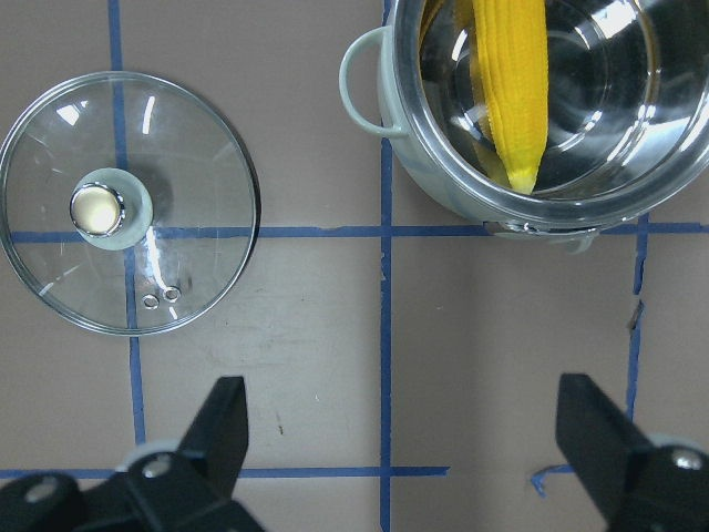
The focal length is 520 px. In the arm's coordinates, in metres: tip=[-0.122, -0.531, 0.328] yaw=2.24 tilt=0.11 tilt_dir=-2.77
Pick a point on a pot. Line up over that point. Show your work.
Pot: at (628, 60)
Where the gripper would land: (373, 270)
Offset right in the picture ≈ 0.202 m
Offset up in the picture ≈ 0.169 m
Picture right, in the arm's axes = (cos(yaw), sin(yaw)) = (cos(2.24), sin(2.24)) = (-0.620, 0.784)
Picture up, in the arm's axes = (-sin(yaw), cos(yaw)) = (-0.784, -0.620)
Move = offset right × picture right + offset up × picture up = 0.202 × (-0.620, 0.784) + 0.169 × (-0.784, -0.620) = (-0.258, 0.054) m
New position = tip + move = (-0.122, -0.531) + (-0.258, 0.054) = (-0.380, -0.477) m
Length of the move = √((-0.258)² + 0.054²) = 0.264 m
Already lined up (within 0.02 m)? 0.264 ≥ 0.02, so no
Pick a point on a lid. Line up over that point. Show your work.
Lid: at (129, 215)
Where the gripper would land: (373, 270)
Offset right in the picture ≈ -0.204 m
Offset up in the picture ≈ 0.056 m
Picture right, in the arm's axes = (cos(yaw), sin(yaw)) = (cos(2.24), sin(2.24)) = (-0.620, 0.784)
Picture up, in the arm's axes = (-sin(yaw), cos(yaw)) = (-0.784, -0.620)
Move = offset right × picture right + offset up × picture up = -0.204 × (-0.620, 0.784) + 0.056 × (-0.784, -0.620) = (0.083, -0.195) m
New position = tip + move = (-0.122, -0.531) + (0.083, -0.195) = (-0.039, -0.726) m
Length of the move = √(0.083² + (-0.195)²) = 0.212 m
Already lined up (within 0.02 m)? 0.212 ≥ 0.02, so no
